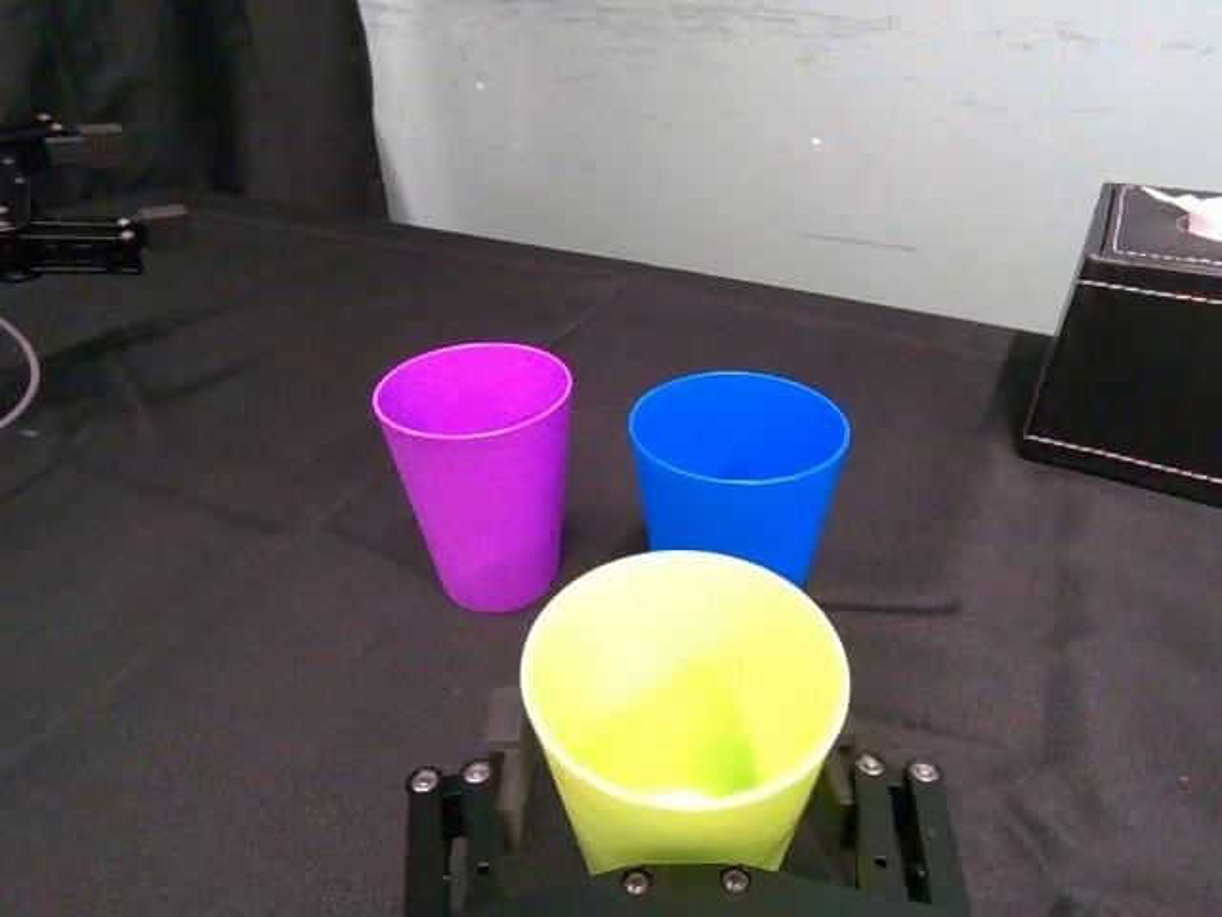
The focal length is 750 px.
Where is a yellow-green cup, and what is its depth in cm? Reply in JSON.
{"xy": [684, 677], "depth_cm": 17.8}
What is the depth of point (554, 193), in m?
0.886
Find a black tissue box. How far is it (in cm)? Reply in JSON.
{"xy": [1127, 405], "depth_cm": 31.1}
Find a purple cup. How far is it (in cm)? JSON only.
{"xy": [472, 415], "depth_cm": 27.6}
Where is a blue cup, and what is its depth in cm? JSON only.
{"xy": [739, 449], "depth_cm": 25.6}
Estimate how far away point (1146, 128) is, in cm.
58.1
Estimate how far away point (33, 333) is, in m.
0.487
